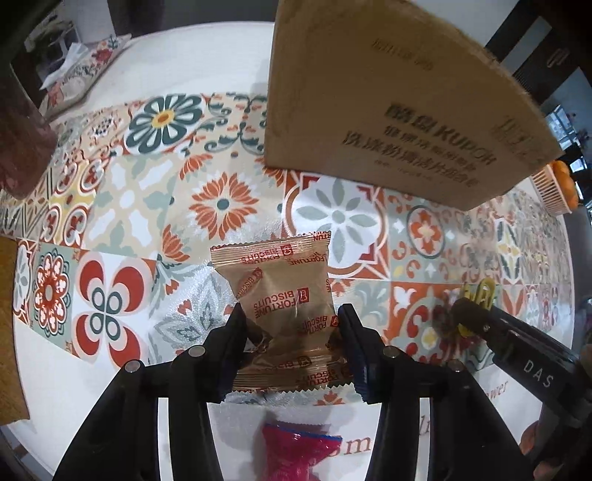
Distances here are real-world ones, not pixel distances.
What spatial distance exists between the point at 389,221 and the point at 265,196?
0.363ft

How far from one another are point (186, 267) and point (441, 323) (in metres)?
0.226

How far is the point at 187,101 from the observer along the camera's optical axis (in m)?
0.196

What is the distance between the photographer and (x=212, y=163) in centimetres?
18.0

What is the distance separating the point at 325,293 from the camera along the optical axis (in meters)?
0.109

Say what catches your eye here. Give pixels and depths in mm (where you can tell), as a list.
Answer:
- pink plastic packet [300, 455]
- patterned tile-print tablecloth [122, 207]: 158 mm

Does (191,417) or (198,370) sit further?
(198,370)

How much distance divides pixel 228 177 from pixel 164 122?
0.368 feet

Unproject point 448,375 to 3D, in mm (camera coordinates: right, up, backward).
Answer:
(57, -46, -60)

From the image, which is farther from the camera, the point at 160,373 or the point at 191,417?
the point at 160,373

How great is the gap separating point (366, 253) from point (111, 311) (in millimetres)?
216

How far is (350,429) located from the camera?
14.0 cm

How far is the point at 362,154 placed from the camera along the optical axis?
15.2 centimetres

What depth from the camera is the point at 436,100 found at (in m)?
0.088

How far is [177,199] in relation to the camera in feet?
0.549

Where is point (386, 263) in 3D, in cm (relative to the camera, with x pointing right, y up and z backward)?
(7.8, -1.0, -17.9)

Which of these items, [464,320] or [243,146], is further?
[243,146]

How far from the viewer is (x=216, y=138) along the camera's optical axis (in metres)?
0.187
